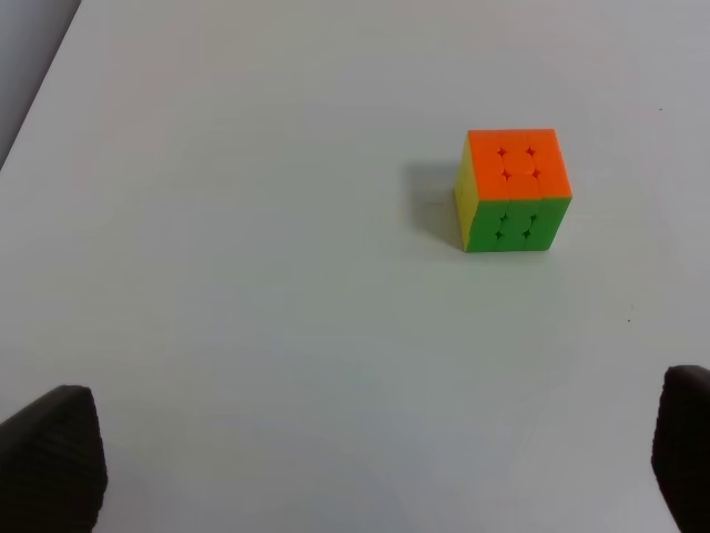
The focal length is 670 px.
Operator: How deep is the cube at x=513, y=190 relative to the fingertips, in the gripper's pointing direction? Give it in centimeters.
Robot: 27.7 centimeters.
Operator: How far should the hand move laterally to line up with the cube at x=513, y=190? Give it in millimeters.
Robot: Right: 89 millimeters.
